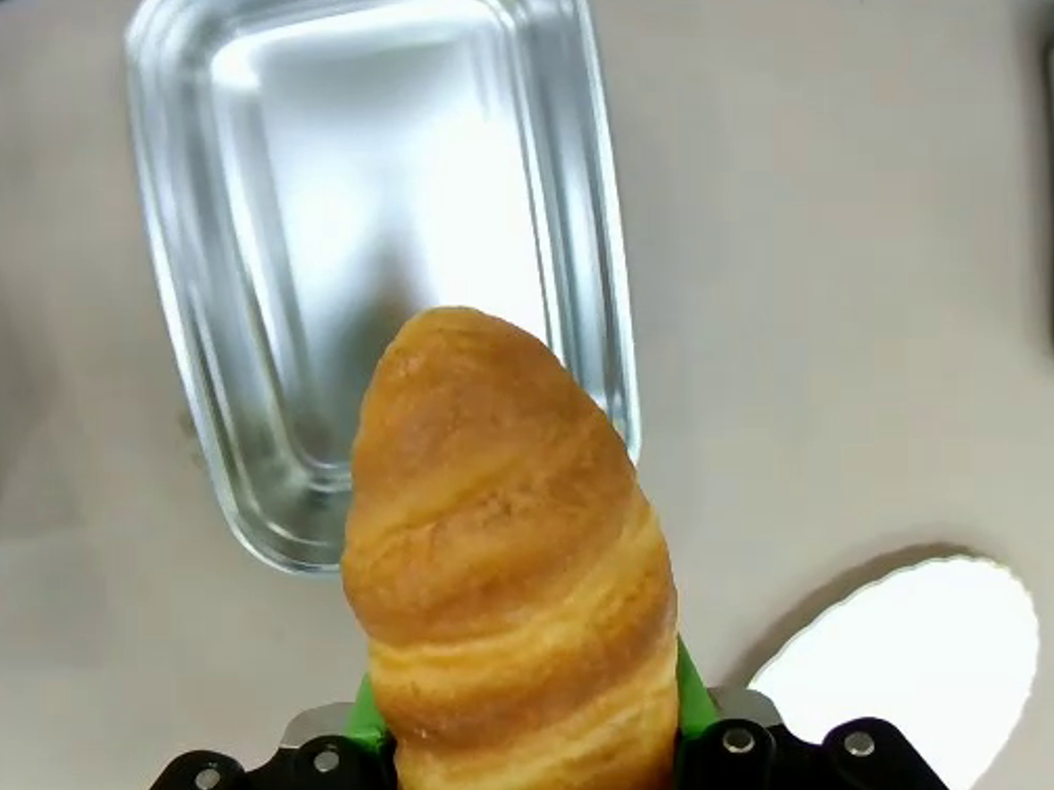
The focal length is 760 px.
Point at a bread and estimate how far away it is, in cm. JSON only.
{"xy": [507, 575], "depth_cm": 9.8}
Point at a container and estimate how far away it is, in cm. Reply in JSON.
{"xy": [373, 147], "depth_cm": 23.7}
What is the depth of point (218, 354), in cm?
22.2
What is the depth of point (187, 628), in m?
0.291
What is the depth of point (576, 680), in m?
0.100
